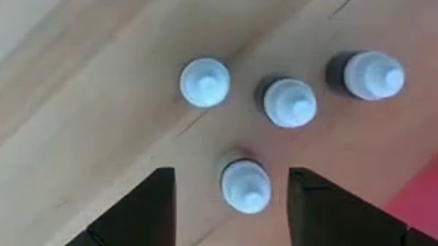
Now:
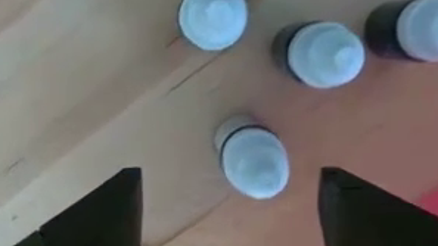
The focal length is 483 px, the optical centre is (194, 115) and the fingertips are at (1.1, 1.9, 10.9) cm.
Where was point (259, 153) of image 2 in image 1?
[248, 180]
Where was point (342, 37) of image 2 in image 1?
[299, 92]
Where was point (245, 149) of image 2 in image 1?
[237, 177]
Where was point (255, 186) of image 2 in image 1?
[247, 204]
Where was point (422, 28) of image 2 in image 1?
[360, 78]
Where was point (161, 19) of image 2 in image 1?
[167, 81]
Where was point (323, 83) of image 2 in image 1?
[290, 124]
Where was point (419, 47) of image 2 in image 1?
[361, 91]
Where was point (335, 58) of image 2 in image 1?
[294, 108]
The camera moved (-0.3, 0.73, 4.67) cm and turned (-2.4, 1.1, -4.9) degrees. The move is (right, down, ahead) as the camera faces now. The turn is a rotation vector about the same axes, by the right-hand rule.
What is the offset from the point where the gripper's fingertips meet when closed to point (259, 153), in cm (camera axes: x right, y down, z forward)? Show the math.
Same point in image 1: (248, 180)
Lens distortion: small
With the camera's turn undone = (248, 180) rotated by (2.4, -1.1, 4.9) degrees = (234, 163)
Shift in x = 234 − 259 = -25 px
Pixels from centre = 234 − 194 = 40 px
Depth = (focal length × move right − pixels from centre × move ahead) / shift = (483 × (-0.3) − 40 × 4.67) / (-25) = (-144.9 − 186.8) / (-25) = -331.7 / (-25) = 13.3 cm
Right of the camera = (x − centre x) × depth / focal length = (259 − 194) × 13.3 / 483 = 1.8 cm
Down from the camera = (y − centre y) × depth / focal length = (153 − 115) × 13.3 / 483 = 1.0 cm
Offset = (right, down, depth) − fingertips = (1.8, 1.0, 13.3) − (1.1, 1.9, 10.9) = (0.7, -0.9, 2.4) cm
Between the fingers? no
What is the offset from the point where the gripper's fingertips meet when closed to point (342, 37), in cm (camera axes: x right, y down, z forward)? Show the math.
Same point in image 1: (299, 92)
Lens distortion: small
With the camera's turn undone = (299, 92) rotated by (2.4, -1.1, 4.9) degrees = (292, 80)
Shift in x = 292 − 342 = -50 px
Pixels from centre = 292 − 194 = 98 px
Depth = (focal length × move right − pixels from centre × move ahead) / shift = (483 × (-0.3) − 98 × 4.67) / (-50) = (-144.9 − 457.66) / (-50) = -602.56 / (-50) = 12.1 cm
Right of the camera = (x − centre x) × depth / focal length = (342 − 194) × 12.1 / 483 = 3.7 cm
Down from the camera = (y − centre y) × depth / focal length = (37 − 115) × 12.1 / 483 = -2.0 cm
Offset = (right, down, depth) − fingertips = (3.7, -2.0, 12.1) − (1.1, 1.9, 10.9) = (2.6, -3.9, 1.2) cm
Between the fingers? no
